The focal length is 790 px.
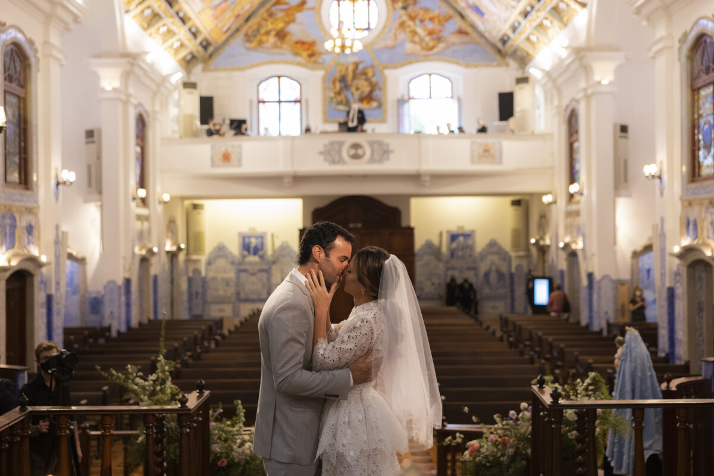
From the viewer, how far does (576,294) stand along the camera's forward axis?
18.9m

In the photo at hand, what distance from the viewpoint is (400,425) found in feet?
13.1

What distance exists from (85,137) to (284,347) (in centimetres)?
1523

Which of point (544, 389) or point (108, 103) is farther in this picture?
point (108, 103)

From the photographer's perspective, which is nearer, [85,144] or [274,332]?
[274,332]

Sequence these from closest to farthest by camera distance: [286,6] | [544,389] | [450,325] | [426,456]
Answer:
[544,389] < [426,456] < [450,325] < [286,6]

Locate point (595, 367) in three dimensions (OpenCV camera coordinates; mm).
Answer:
(3334, 1810, 11023)

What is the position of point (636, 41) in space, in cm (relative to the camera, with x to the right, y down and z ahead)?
(617, -432, 1736)

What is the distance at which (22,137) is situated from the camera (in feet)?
39.3

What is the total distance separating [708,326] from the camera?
11672mm

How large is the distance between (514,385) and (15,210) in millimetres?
7495

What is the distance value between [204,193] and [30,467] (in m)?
15.1

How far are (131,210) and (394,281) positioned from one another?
14907 millimetres

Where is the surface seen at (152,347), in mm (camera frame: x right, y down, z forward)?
(-3681, 1960, 14148)

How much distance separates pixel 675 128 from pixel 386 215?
37.2 ft

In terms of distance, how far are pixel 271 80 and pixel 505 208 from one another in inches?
326

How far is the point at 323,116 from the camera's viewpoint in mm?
22984

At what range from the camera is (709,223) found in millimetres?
11383

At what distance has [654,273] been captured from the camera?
17.7 meters

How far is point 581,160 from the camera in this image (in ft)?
58.1

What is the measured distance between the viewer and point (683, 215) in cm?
1212

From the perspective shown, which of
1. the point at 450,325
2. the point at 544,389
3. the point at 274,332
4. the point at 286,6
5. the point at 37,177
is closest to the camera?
the point at 274,332

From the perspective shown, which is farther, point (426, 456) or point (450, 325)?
point (450, 325)
